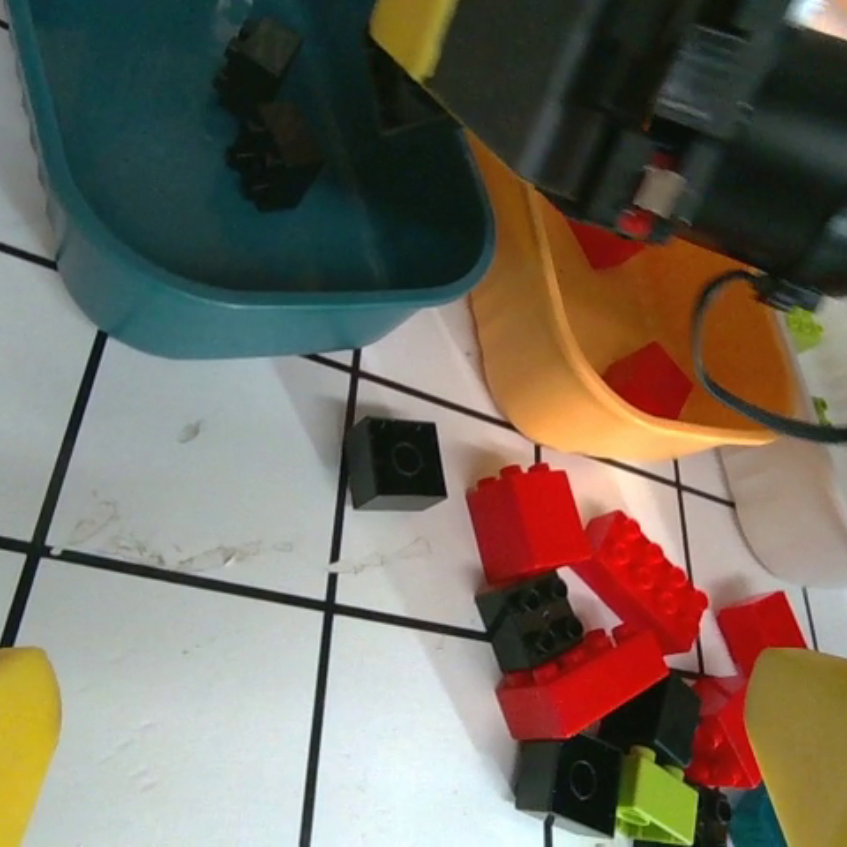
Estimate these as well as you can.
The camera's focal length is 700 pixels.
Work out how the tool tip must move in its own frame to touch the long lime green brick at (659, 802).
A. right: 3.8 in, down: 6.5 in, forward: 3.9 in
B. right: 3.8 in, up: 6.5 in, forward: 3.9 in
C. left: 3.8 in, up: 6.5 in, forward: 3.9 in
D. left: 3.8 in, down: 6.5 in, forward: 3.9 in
A

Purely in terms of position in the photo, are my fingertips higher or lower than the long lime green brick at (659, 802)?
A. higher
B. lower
A

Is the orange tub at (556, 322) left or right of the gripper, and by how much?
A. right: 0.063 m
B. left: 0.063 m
A

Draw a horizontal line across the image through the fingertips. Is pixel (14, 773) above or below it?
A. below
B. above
A

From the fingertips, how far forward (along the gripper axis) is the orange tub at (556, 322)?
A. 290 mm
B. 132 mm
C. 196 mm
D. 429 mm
C

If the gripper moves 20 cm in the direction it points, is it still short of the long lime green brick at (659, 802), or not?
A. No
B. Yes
A

